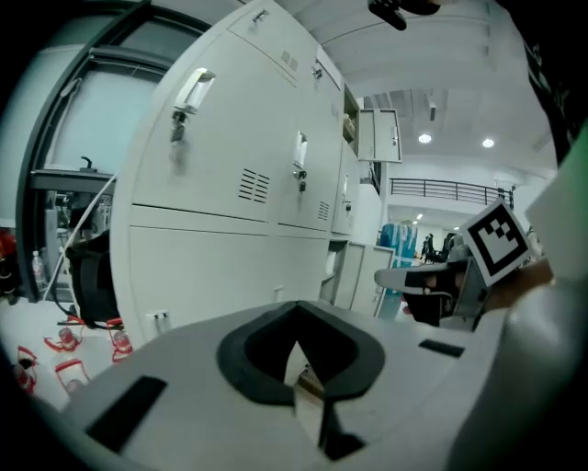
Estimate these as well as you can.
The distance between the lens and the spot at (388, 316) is 101.2 centimetres.
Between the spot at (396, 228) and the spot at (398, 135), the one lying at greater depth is the spot at (396, 228).
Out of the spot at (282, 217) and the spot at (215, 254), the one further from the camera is the spot at (282, 217).
